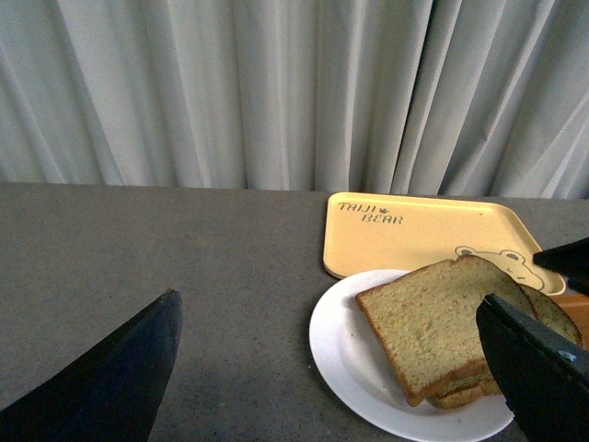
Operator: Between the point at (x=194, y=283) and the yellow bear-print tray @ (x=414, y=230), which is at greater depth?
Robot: the yellow bear-print tray @ (x=414, y=230)
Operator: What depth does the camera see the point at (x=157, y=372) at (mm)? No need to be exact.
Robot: 87 mm
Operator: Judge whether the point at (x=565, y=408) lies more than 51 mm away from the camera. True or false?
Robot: true
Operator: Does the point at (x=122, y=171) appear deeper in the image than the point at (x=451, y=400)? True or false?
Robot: true
